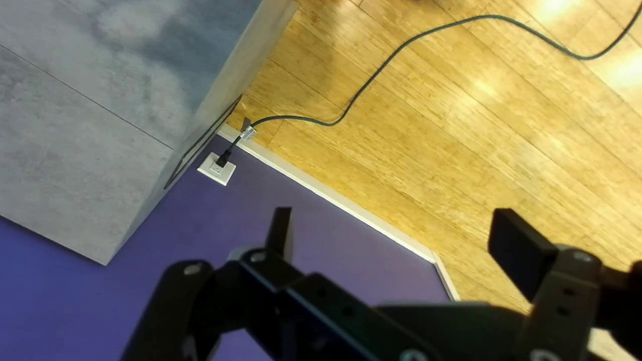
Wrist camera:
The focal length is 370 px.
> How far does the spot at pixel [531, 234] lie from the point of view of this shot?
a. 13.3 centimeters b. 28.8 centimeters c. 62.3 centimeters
a
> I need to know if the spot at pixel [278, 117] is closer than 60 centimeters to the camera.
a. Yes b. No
b
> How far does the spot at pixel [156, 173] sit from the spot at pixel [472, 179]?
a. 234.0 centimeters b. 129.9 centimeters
b
